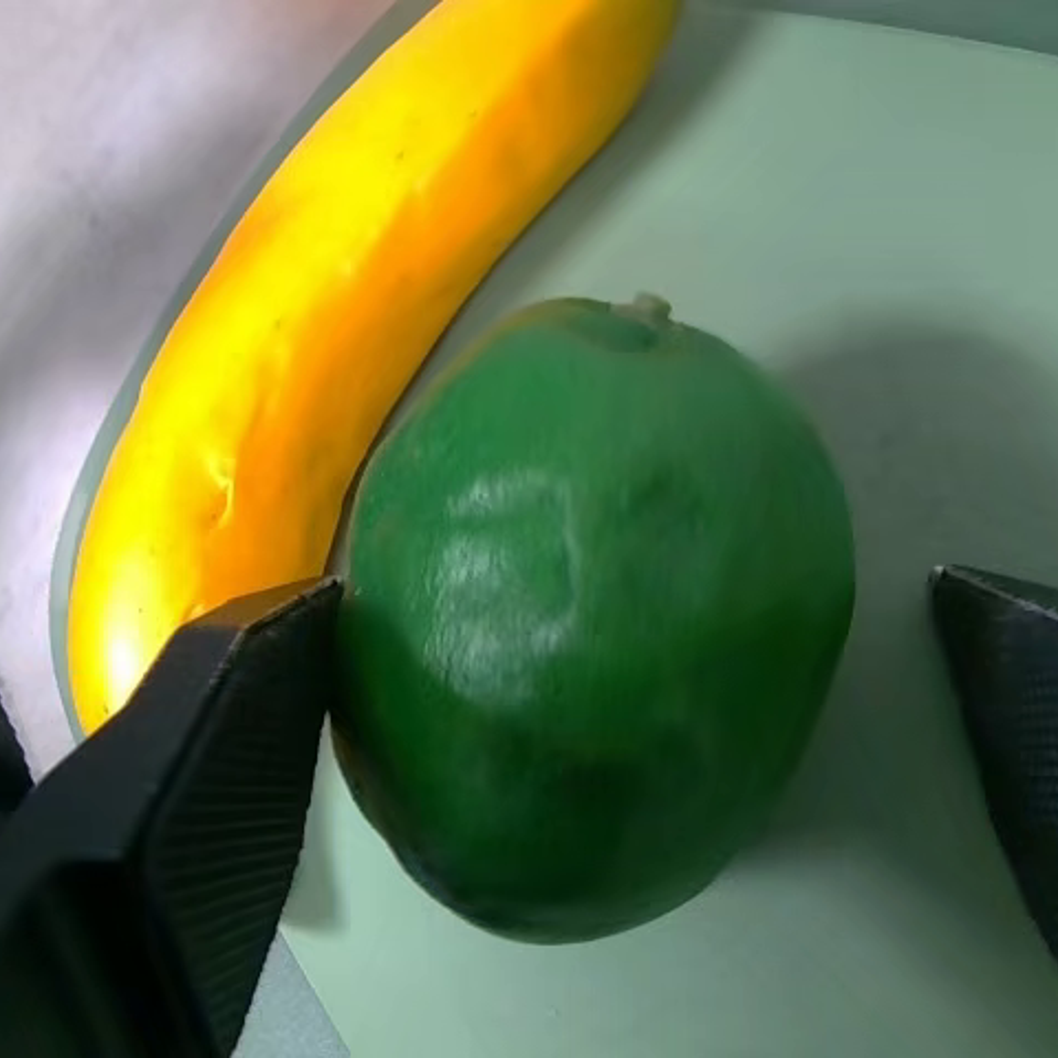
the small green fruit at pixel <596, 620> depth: 7 centimetres
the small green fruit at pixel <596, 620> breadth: 5 centimetres
